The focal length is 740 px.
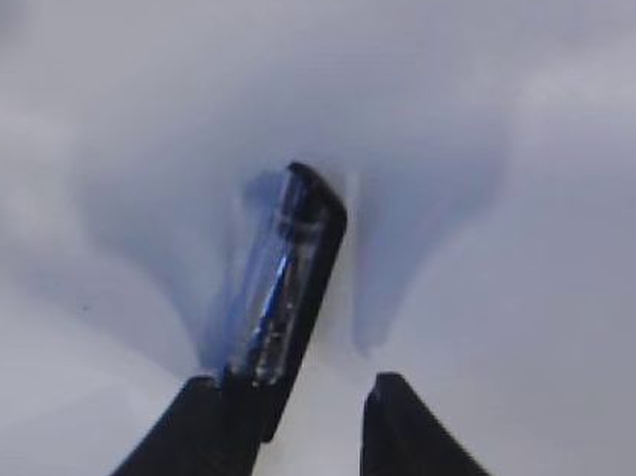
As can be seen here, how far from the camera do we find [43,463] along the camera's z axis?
13.7 cm

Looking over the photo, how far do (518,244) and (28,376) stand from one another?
0.092 m

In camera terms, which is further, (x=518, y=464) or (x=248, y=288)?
(x=518, y=464)

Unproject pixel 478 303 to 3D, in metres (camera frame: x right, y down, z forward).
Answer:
(0.030, 0.012, 0.140)

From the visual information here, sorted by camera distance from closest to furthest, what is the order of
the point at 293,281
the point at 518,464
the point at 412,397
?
the point at 412,397
the point at 293,281
the point at 518,464

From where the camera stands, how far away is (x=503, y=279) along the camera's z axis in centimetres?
13.9

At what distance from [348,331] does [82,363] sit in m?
0.048

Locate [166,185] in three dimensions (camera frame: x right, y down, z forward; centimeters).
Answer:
(-2.6, -0.9, 12.6)

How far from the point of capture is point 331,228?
0.126m

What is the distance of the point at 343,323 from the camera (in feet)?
0.450

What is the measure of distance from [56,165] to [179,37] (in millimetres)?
30

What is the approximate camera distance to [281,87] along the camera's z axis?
0.125 meters

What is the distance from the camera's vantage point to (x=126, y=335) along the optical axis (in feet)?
0.435

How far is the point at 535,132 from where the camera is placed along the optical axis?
0.434 ft

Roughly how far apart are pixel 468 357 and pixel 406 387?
36mm

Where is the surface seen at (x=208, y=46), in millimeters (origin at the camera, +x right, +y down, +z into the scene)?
(-18, -31, 122)

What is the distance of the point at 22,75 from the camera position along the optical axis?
0.392ft

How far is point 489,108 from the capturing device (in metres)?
0.130

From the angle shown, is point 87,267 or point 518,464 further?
point 518,464

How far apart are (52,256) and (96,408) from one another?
30mm

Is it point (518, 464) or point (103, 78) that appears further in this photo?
point (518, 464)

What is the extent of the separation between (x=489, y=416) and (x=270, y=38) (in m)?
0.083

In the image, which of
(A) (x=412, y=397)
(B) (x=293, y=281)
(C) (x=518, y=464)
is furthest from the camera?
(C) (x=518, y=464)
